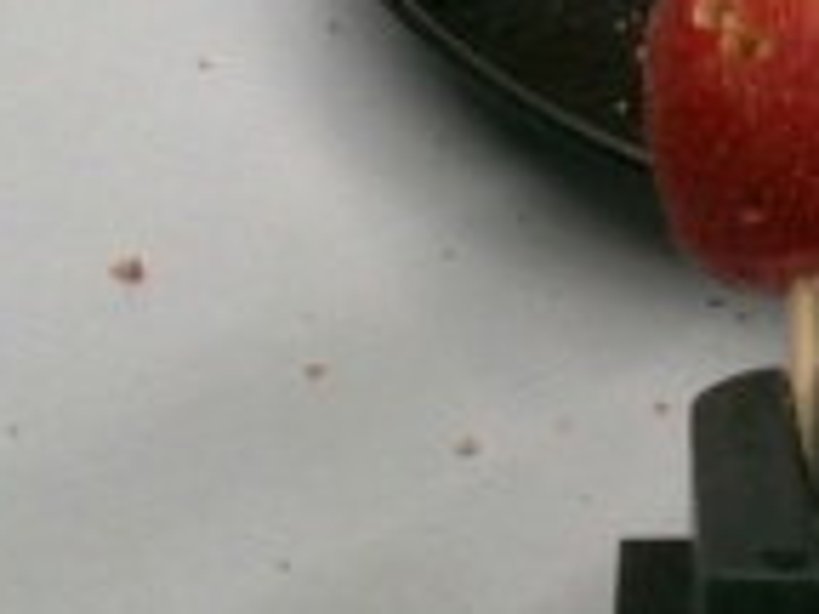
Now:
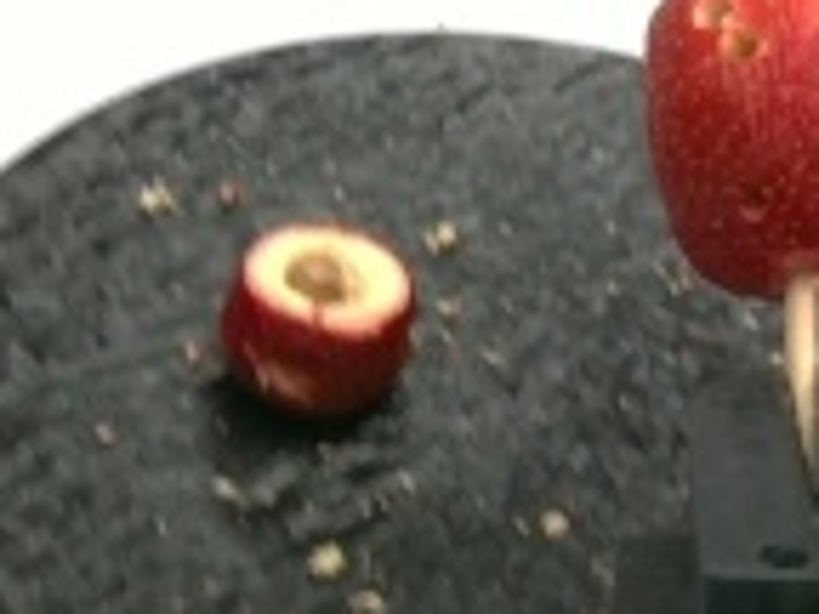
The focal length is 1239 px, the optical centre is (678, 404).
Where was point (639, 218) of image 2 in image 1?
out of view
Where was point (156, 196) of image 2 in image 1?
out of view
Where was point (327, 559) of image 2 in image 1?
hidden
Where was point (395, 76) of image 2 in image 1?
out of view
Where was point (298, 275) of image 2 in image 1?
out of view
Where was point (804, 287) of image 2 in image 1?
on the gripper
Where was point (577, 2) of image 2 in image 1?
out of view
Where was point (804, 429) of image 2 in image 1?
on the gripper
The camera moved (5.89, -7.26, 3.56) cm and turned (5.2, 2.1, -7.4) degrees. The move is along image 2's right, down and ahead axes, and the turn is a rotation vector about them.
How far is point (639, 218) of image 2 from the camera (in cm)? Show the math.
Match in image 1: out of view, so can't triangulate
Depth by eye ≈ 25.4 cm
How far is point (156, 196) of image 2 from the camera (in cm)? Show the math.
Match in image 1: out of view, so can't triangulate
Depth by eye ≈ 21.6 cm
